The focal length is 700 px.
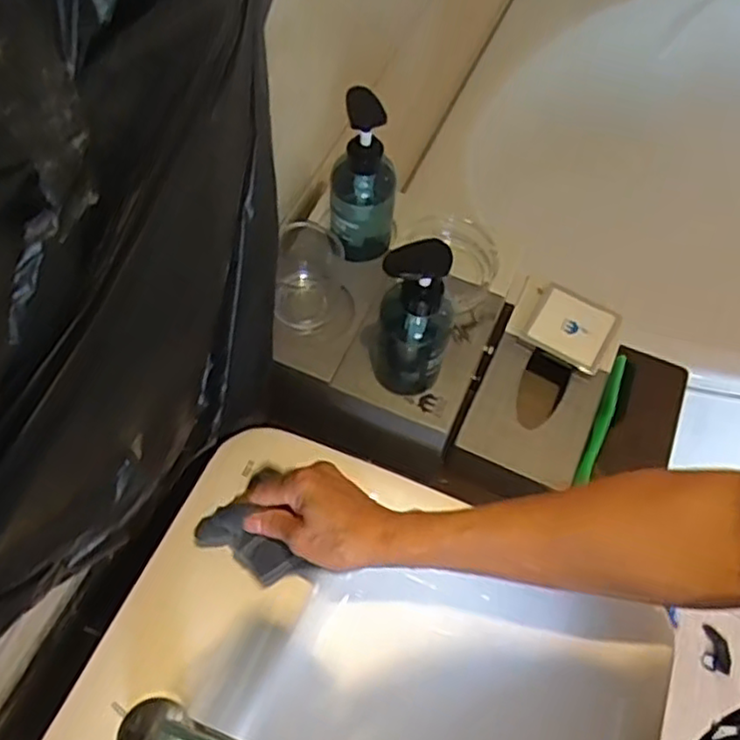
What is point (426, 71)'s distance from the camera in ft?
5.367

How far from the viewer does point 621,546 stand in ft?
1.449

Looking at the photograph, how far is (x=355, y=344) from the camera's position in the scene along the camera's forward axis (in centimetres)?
69.7

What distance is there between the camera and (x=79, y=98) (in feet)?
0.967

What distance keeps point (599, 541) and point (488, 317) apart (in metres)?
0.310

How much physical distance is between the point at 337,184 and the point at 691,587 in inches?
17.97

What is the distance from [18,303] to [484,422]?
48.8cm

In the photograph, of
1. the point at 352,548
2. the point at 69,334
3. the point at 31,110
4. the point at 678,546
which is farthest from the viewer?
the point at 352,548

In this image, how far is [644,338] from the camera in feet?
3.540

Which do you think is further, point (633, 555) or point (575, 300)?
point (575, 300)

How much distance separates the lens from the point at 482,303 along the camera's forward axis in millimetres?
712

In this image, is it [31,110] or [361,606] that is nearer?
[31,110]

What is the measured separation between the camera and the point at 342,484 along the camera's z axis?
538mm

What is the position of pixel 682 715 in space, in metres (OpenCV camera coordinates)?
(0.585, 0.647, 1.301)

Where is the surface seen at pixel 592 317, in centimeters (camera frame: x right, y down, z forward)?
(24.6, -5.9, 77.0)

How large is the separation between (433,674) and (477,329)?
0.333 metres

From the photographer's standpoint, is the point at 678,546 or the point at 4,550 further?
the point at 678,546

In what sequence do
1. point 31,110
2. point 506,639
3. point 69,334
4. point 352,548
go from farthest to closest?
point 506,639 → point 352,548 → point 69,334 → point 31,110

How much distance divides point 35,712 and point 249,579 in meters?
0.211

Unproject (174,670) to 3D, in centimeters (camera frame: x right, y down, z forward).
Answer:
(-16.0, 24.6, 57.0)

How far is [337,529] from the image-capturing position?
51.0 centimetres

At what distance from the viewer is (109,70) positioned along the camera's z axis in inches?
12.44

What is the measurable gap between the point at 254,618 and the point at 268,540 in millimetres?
83
